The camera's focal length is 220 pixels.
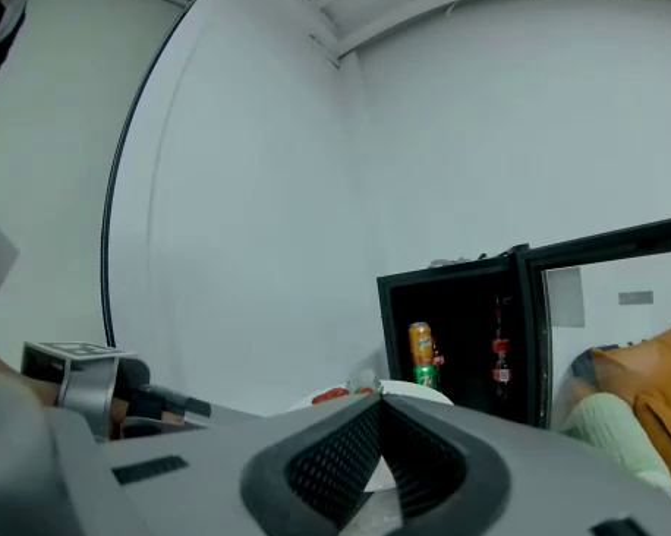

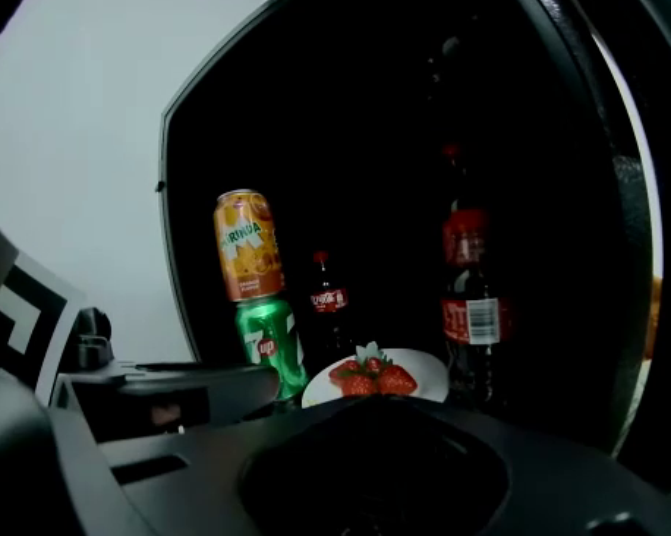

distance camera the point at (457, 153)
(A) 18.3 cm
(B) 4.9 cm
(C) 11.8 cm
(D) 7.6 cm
A
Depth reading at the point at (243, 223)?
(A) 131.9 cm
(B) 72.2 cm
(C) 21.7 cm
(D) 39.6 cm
C
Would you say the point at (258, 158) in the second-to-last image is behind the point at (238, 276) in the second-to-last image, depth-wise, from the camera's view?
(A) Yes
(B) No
A
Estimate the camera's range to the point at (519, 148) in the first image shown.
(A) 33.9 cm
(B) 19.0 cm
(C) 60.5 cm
C
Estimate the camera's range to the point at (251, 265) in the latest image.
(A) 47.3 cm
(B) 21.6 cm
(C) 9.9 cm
B
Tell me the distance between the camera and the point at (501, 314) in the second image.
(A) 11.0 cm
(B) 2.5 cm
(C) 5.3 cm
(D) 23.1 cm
A
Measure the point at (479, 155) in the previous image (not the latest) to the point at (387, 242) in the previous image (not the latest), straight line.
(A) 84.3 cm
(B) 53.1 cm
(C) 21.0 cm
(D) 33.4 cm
B
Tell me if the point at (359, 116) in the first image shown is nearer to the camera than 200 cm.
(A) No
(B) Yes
B
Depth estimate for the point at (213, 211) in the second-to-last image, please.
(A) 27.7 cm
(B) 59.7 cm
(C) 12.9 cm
B
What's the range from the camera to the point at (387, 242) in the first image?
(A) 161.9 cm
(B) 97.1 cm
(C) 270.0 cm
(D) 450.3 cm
B
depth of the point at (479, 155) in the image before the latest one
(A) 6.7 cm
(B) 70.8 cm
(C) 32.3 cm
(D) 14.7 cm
B
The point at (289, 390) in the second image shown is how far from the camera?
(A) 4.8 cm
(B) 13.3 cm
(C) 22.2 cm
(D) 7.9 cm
C
